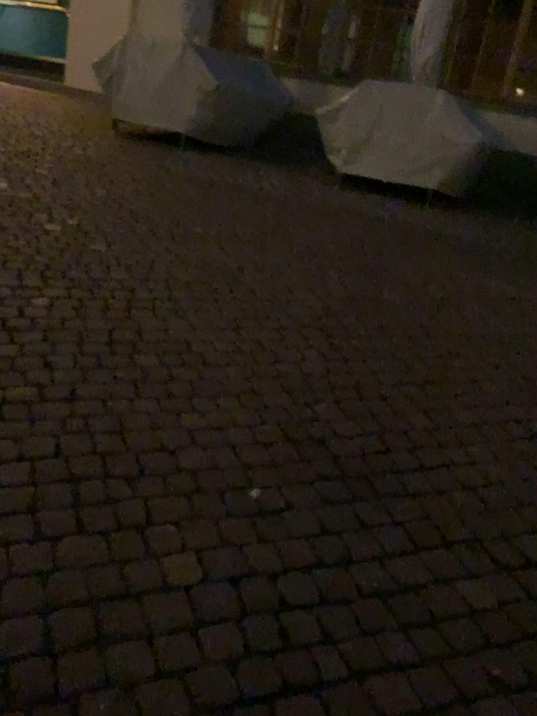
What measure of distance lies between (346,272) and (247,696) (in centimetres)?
290

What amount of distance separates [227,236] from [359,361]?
1647 mm

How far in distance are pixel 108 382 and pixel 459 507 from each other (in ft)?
4.09

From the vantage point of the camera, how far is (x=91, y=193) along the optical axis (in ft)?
14.6

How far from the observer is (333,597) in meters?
1.75

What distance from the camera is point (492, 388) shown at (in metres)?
2.97

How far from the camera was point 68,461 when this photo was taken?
2066mm

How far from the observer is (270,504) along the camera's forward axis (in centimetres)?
205

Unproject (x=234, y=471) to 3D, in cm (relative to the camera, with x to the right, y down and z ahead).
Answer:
(-10, 34, 216)

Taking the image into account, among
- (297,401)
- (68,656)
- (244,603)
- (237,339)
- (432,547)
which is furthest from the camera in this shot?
(237,339)

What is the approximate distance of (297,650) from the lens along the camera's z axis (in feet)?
5.21

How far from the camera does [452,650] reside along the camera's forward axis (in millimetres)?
1649

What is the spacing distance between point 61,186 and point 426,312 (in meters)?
2.41

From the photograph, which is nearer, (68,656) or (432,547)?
(68,656)

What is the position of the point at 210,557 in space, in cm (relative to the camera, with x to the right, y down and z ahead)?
(-15, 51, 181)

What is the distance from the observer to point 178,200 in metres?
4.71

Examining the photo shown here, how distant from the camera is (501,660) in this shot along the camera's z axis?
5.40ft

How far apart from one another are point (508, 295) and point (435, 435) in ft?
6.29

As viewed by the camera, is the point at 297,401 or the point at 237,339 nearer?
the point at 297,401

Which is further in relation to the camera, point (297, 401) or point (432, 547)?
point (297, 401)

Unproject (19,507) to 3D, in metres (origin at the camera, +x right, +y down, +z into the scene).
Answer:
(-0.65, 0.39, 1.84)

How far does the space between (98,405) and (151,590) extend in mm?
837

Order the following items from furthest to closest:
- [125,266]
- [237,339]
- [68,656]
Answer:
[125,266], [237,339], [68,656]
